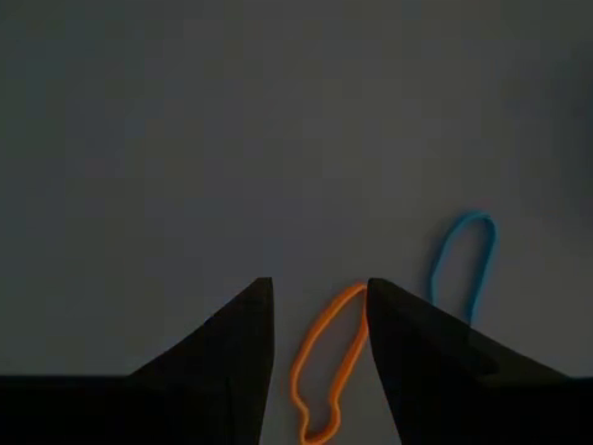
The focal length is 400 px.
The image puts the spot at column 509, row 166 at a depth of 207 mm.
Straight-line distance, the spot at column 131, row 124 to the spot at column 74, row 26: 45 mm.
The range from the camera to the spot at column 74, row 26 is 162 mm.
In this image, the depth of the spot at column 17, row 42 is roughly 157 mm.
